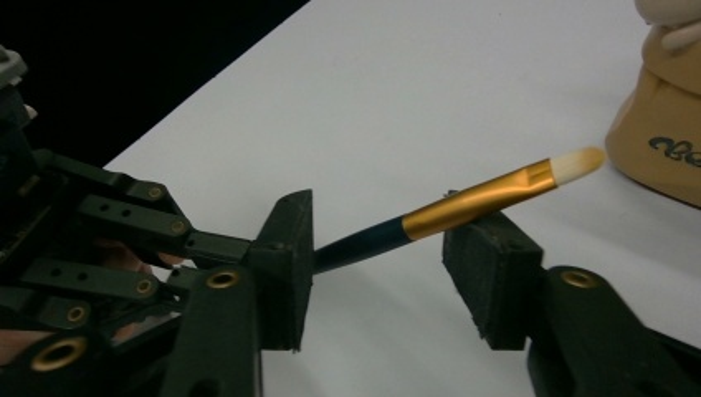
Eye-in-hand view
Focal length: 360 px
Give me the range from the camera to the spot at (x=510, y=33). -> 0.287 meters
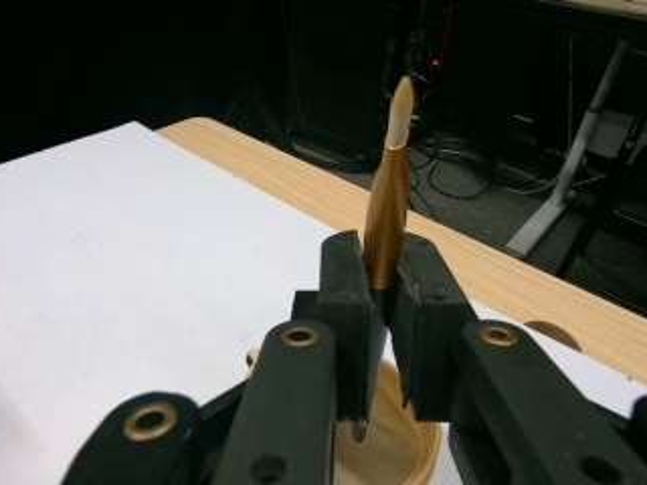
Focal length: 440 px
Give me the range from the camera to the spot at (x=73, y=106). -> 1.057 meters
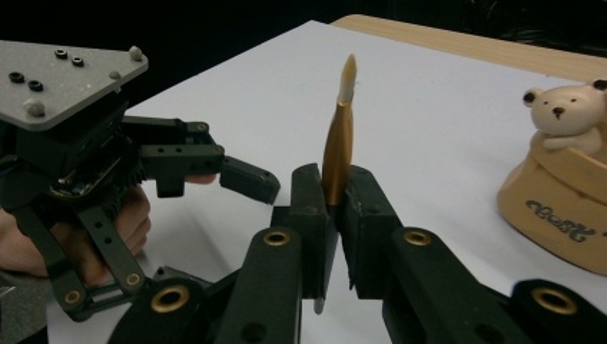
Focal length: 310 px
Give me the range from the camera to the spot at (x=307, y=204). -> 0.080 meters
